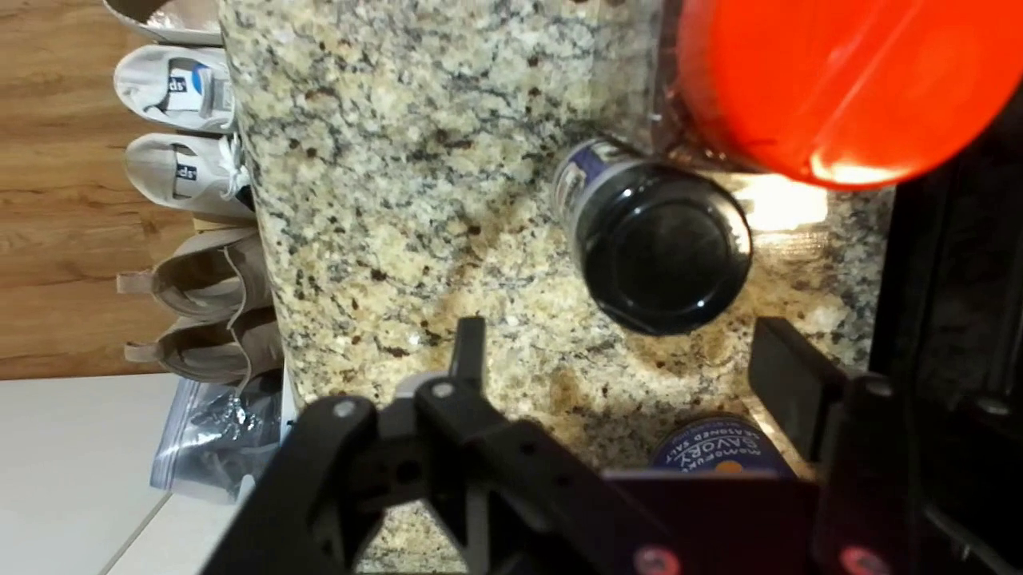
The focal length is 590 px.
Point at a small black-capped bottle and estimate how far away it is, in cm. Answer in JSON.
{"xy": [658, 244], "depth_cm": 14.6}
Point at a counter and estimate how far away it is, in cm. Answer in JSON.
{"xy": [384, 200], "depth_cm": 25.4}
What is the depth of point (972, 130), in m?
0.105
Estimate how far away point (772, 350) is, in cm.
15.3
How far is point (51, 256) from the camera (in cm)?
111.8
